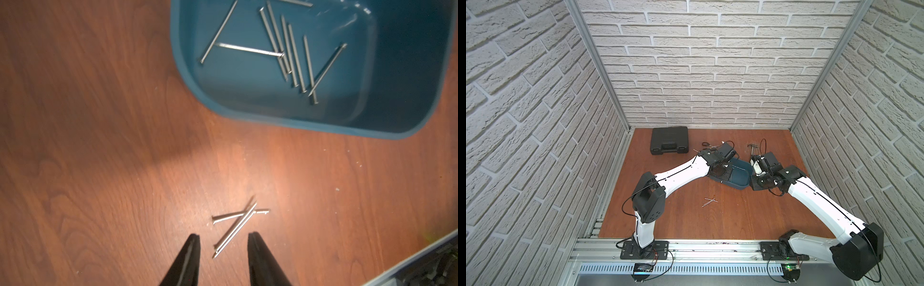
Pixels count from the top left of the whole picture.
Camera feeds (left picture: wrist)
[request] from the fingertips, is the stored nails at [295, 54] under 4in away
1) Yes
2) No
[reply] 2
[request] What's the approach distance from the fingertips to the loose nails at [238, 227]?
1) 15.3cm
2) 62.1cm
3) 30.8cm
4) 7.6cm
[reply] 4
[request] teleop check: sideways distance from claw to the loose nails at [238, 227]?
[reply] Right: 1.5cm
